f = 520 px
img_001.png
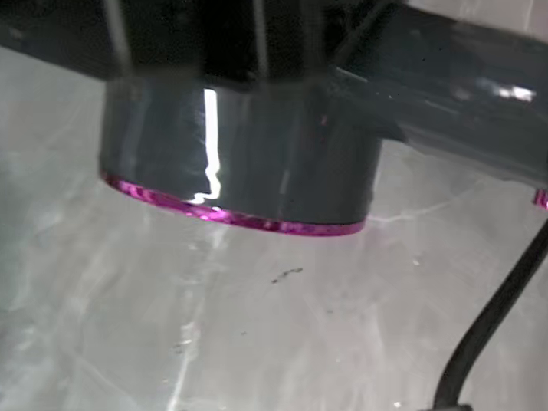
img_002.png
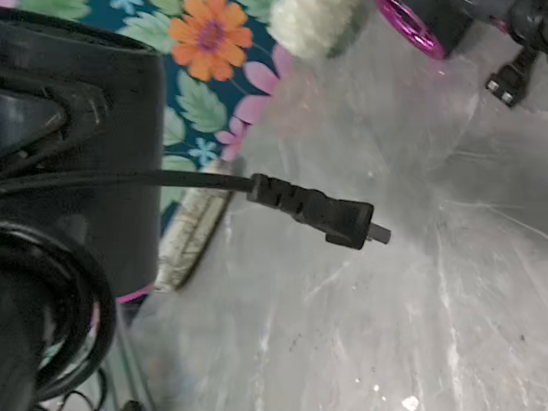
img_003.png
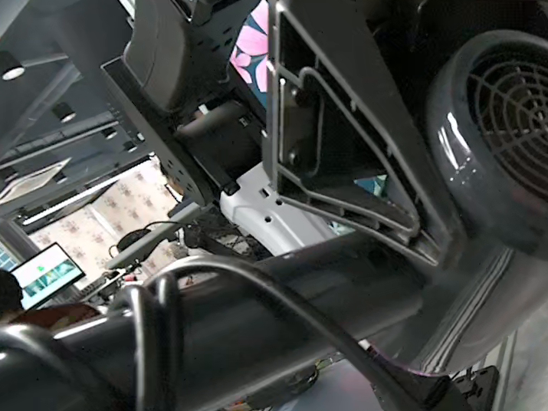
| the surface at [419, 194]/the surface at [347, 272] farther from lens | The surface at [347, 272] |
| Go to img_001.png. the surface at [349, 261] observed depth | 12.0 in |
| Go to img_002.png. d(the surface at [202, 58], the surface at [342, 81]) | 10.1 in |
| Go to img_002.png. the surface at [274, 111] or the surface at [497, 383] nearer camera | The surface at [497, 383] |
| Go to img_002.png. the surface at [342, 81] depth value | 23.4 in |
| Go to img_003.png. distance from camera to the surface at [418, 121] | 5.9 in |
